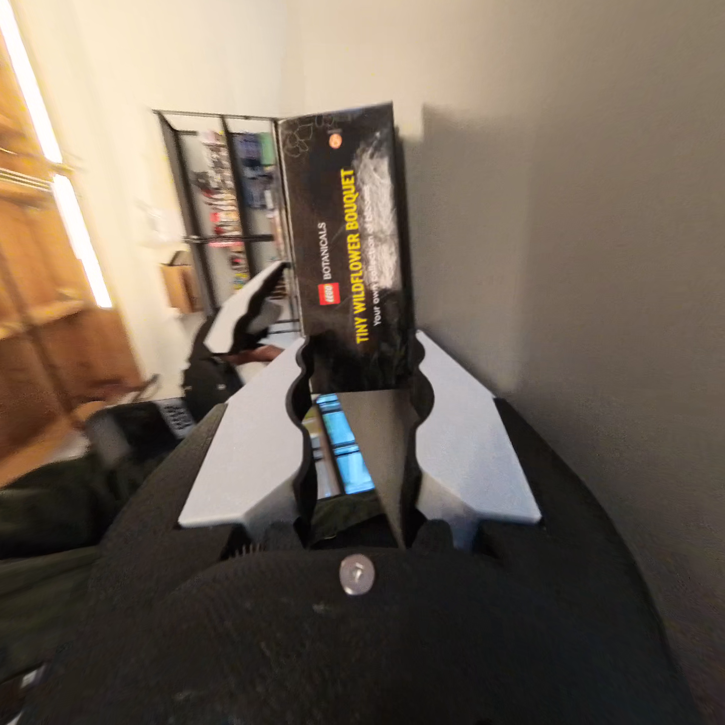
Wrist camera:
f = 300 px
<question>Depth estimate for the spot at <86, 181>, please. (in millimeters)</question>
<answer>It's roughly 3547 millimeters from the lens.</answer>
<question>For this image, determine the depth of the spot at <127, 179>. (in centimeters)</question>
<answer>Roughly 363.8 centimeters from the viewpoint.</answer>
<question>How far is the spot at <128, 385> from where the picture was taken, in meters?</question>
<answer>Estimated at 4.386 meters.</answer>
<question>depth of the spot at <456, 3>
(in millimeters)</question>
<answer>99 millimeters, roughly.</answer>
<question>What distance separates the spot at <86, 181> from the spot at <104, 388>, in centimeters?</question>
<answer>They're about 255.5 centimeters apart.</answer>
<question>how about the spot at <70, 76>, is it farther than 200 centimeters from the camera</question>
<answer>Yes.</answer>
